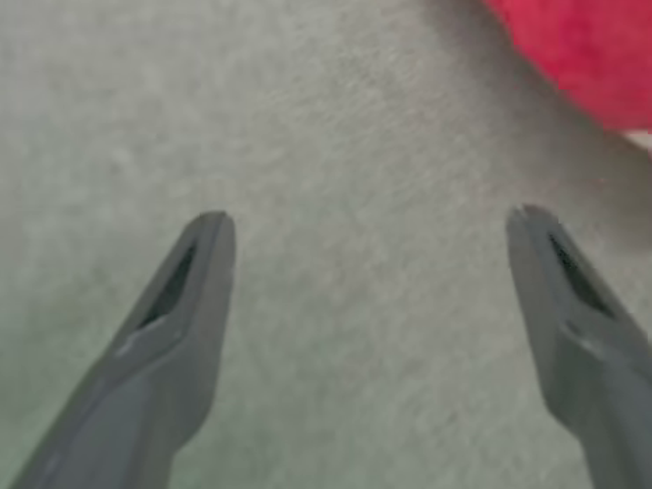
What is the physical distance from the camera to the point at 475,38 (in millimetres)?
239

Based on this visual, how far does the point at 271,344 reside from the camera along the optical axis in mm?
175

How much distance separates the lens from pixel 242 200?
0.191m

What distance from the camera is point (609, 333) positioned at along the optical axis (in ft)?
0.256

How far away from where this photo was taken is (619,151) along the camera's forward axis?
0.228 meters

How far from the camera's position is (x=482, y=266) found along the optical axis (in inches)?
7.71

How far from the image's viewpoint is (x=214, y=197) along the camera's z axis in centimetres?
19.0
